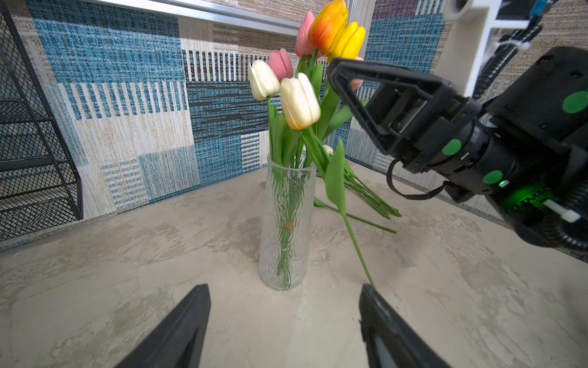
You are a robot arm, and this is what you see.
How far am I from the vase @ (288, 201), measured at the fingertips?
17.1 cm
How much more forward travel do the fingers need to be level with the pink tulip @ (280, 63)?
22.4 cm
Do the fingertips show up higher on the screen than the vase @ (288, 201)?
no
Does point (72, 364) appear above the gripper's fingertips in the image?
no
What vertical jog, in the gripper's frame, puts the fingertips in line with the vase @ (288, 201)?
5.5 cm down
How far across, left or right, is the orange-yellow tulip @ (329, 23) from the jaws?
4.9 cm to the right
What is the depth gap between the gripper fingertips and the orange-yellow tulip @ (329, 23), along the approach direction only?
18.2 cm
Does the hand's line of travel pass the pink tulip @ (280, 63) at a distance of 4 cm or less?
no
